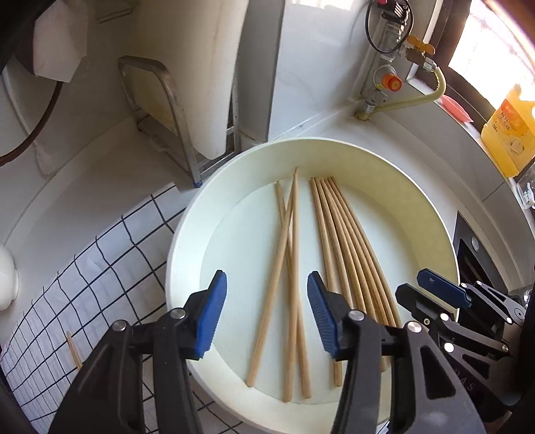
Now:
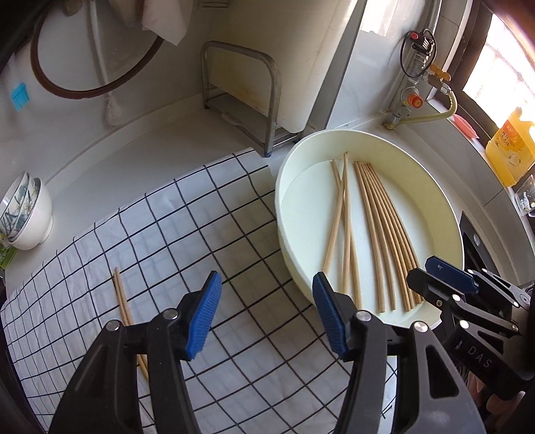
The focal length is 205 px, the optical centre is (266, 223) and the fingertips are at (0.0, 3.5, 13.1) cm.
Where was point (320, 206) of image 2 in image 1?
[256, 252]
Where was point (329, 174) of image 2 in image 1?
[271, 203]
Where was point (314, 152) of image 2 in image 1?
[246, 177]
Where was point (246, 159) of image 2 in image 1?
[165, 201]
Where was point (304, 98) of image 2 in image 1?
[211, 110]
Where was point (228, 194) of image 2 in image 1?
[149, 249]
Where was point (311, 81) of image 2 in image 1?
[214, 84]
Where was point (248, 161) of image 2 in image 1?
[166, 204]
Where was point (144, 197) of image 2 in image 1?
[73, 260]
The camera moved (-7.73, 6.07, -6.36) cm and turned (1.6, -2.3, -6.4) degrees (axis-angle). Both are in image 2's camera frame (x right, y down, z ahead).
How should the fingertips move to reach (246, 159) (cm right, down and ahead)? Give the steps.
In image 1: (165, 201)
Lens distortion: too large to triangulate
Estimated depth ≈ 28.8 cm
Right of the camera ≈ -2.9 cm
Down from the camera ≈ -9.4 cm
Offset = (right, down, depth) − fingertips = (-2.9, -9.4, 28.8) − (0.0, 3.5, 13.1) = (-2.9, -12.9, 15.7) cm
Would the fingertips close on that exact spot? no
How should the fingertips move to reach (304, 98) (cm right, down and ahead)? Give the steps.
In image 1: (211, 110)
Lens distortion: too large to triangulate
Estimated depth ≈ 21.9 cm
Right of the camera ≈ 4.7 cm
Down from the camera ≈ -15.7 cm
Offset = (right, down, depth) − fingertips = (4.7, -15.7, 21.9) − (0.0, 3.5, 13.1) = (4.7, -19.2, 8.8) cm
Would the fingertips close on that exact spot? no
